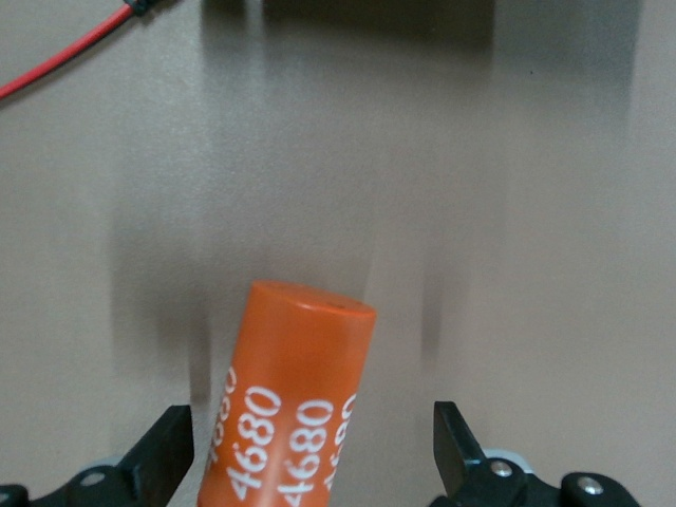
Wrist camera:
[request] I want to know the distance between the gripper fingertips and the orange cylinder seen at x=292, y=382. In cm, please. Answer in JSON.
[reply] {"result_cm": 4.6}
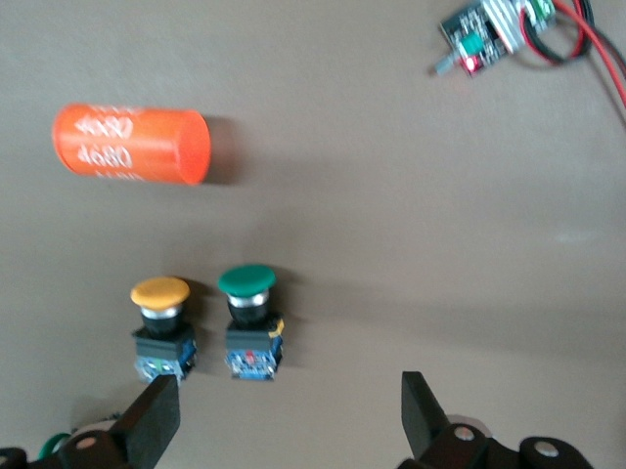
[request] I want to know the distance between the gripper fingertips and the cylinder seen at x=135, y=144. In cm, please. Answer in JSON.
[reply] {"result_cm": 16.4}
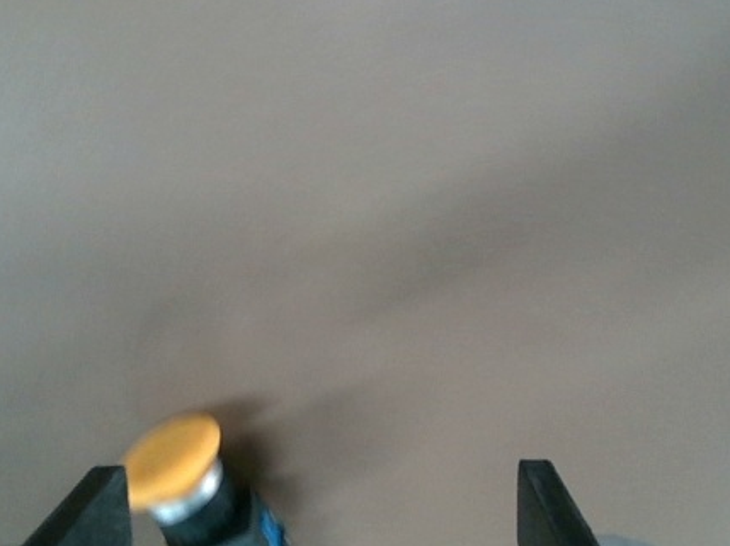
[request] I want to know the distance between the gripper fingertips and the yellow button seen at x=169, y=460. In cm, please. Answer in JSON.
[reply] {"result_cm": 8.6}
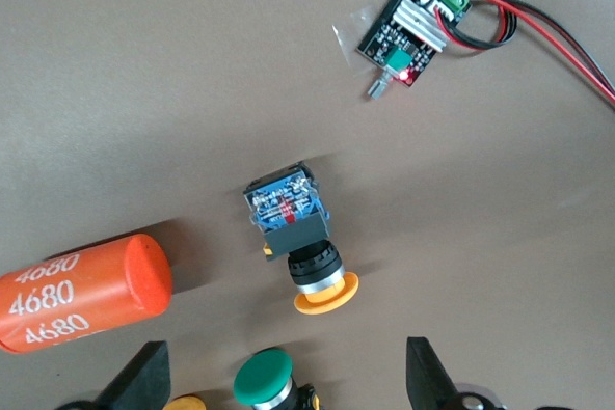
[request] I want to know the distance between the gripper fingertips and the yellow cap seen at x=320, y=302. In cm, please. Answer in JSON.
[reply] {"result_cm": 5.7}
